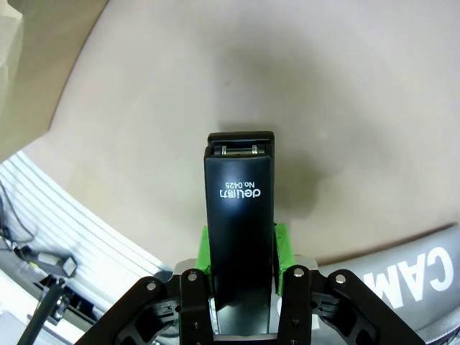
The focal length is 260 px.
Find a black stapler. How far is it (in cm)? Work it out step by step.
Location: (238, 215)
Edge pixels: (209, 234), (274, 232)
Size in pixels = sqrt((274 - 209)^2 + (234 - 232)^2) = 65 px
Actual size: about 2.7 cm
Distance = focal length * actual size / size in pixels = 260 * 2.7 / 65 = 10.8 cm
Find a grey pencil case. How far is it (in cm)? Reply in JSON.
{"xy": [425, 277], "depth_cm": 15.3}
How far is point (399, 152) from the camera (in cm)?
14.3
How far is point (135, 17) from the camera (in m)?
0.125
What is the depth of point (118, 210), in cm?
19.6
